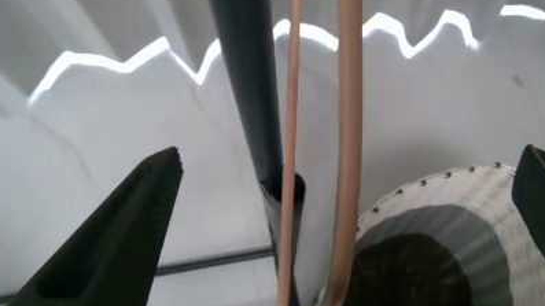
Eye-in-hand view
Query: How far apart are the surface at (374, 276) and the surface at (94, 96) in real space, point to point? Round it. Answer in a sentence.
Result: The distance separating the surface at (374, 276) and the surface at (94, 96) is roughly 33 inches.
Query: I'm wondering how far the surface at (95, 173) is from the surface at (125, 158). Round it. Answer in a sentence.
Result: The direct distance between the surface at (125, 158) and the surface at (95, 173) works out to 3 inches.
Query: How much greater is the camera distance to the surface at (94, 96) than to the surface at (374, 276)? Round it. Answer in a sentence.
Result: The depth of the surface at (94, 96) exceeds that of the surface at (374, 276) by 8 inches.
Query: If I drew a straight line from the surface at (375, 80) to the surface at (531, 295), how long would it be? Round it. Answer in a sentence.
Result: The Euclidean distance from the surface at (375, 80) to the surface at (531, 295) measures 28 inches.
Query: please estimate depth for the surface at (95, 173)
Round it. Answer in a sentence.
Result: The camera is separated from the surface at (95, 173) by 44 inches.
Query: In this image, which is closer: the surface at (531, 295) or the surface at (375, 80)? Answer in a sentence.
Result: Of the surface at (531, 295) and the surface at (375, 80), the one in front from the camera's view is the surface at (531, 295).
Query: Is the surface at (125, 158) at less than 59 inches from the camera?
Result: Yes.
